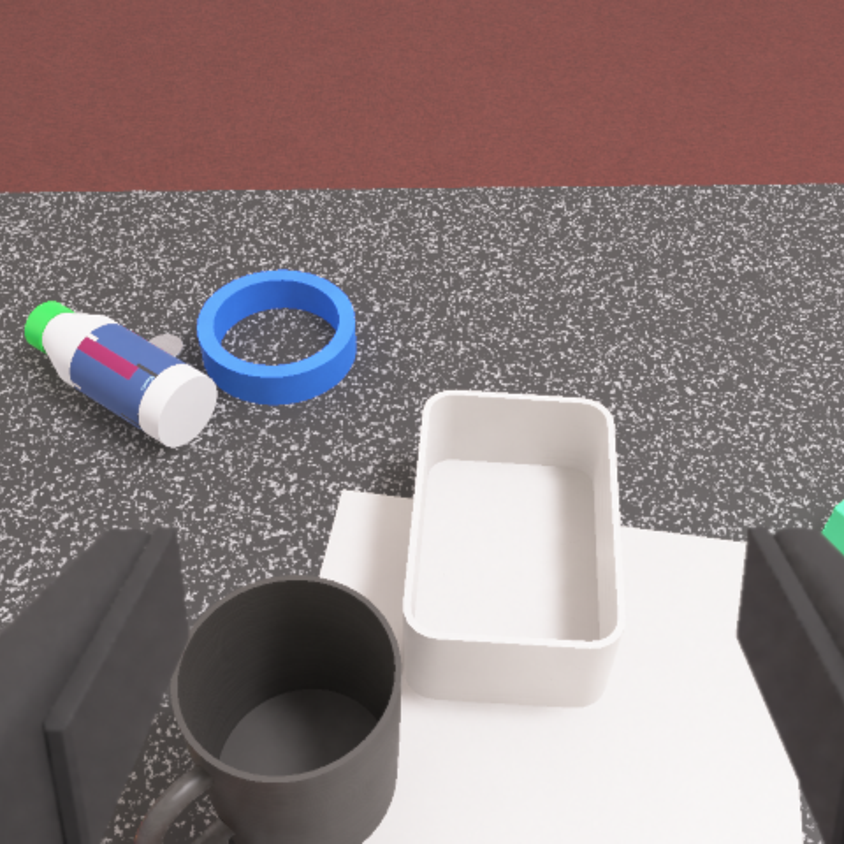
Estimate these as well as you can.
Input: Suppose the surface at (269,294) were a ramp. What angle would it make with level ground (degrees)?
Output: 90
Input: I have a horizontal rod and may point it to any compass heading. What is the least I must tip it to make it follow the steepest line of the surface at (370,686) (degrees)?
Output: 88
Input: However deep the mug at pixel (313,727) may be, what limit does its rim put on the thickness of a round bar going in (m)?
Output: 0.08
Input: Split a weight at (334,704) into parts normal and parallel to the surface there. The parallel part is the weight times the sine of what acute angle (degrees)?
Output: 1
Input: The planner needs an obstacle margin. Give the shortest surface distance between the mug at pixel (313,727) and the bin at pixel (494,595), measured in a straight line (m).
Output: 0.02
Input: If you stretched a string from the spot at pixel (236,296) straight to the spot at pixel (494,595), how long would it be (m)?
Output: 0.26
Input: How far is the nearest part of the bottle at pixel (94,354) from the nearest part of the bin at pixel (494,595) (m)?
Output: 0.13
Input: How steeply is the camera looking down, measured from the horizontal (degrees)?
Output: 49
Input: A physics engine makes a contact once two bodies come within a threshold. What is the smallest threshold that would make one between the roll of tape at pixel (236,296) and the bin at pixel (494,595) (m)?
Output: 0.08
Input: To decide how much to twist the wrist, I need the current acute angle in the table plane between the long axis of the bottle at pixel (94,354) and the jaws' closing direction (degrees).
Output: 35
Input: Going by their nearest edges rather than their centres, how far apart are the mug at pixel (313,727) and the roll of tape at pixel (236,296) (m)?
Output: 0.19
